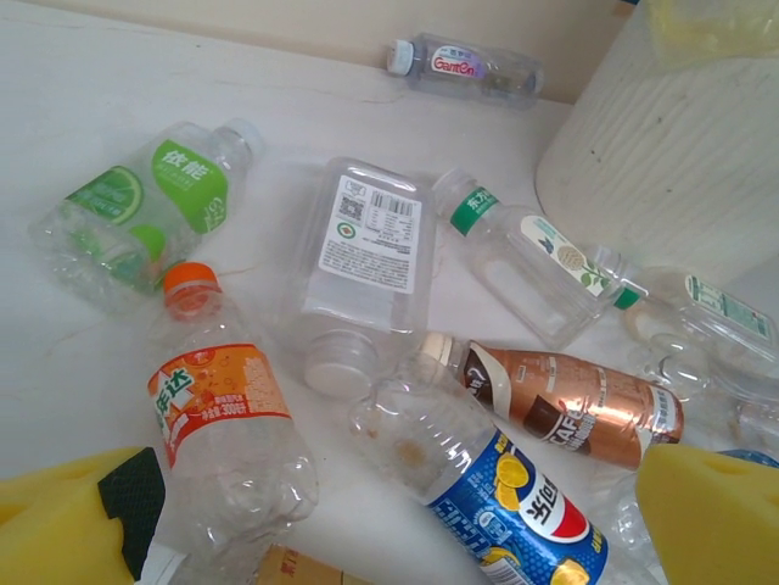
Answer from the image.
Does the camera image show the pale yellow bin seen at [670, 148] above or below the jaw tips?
Above.

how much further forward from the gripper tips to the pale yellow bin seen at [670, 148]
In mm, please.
Approximately 290 mm.

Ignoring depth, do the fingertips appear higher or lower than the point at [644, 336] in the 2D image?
Lower.

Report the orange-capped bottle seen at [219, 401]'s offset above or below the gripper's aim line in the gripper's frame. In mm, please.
63 mm down.

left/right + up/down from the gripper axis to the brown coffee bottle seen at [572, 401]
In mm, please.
105 mm right, 109 mm down.

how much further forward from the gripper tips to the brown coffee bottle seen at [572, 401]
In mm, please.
Approximately 158 mm.

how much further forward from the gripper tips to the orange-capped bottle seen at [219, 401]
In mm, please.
Approximately 100 mm.

